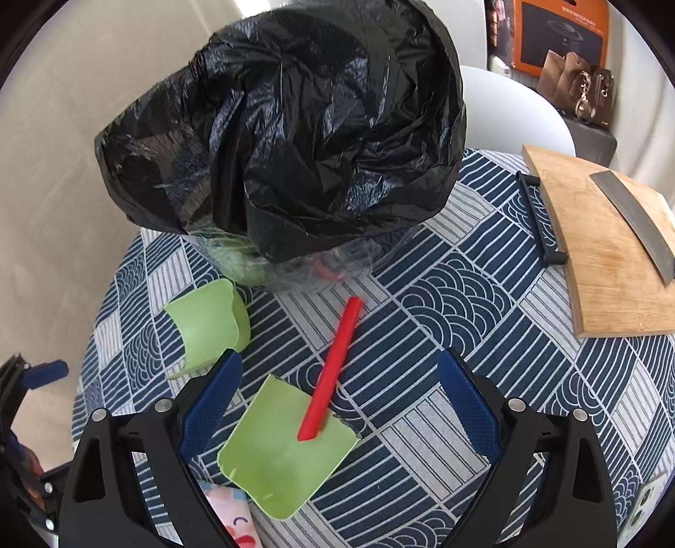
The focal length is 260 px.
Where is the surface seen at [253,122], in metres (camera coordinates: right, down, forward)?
(-0.025, -0.048, 0.066)

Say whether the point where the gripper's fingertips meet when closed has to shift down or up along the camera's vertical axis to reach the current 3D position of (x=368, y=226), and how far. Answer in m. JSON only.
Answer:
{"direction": "up", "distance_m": 0.056}

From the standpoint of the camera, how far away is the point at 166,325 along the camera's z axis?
0.795ft

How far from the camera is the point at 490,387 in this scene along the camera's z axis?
7.6 cm

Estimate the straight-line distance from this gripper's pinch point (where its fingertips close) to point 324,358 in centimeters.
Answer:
6.6

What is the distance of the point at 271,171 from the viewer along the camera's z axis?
0.250 ft

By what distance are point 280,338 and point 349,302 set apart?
6.5 cm

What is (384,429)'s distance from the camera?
156 millimetres

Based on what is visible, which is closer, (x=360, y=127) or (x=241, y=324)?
(x=360, y=127)

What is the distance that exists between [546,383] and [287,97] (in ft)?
0.754

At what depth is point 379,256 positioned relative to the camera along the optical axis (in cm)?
19.3

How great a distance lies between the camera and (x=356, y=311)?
7.67 inches

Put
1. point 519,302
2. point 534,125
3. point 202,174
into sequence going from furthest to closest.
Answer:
point 534,125, point 519,302, point 202,174

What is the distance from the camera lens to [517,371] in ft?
0.490

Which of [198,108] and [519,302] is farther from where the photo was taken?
[519,302]

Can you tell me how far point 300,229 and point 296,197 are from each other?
1.1 cm

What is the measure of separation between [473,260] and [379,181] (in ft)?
0.515

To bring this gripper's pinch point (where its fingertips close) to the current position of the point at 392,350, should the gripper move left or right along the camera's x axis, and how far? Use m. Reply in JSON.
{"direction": "right", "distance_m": 0.039}

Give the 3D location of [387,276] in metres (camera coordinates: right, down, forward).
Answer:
(0.042, -0.003, 0.213)

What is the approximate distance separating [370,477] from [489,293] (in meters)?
0.166

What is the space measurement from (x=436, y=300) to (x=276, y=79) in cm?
18.2

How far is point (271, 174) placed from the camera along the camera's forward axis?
0.077 metres

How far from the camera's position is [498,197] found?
0.227 m

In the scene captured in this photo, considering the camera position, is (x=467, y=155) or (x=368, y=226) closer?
(x=368, y=226)

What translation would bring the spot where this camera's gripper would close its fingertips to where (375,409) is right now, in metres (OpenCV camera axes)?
(0.026, 0.054, 0.035)

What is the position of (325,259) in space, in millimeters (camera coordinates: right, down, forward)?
(-7, -13, 158)

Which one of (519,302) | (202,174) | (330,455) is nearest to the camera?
(202,174)
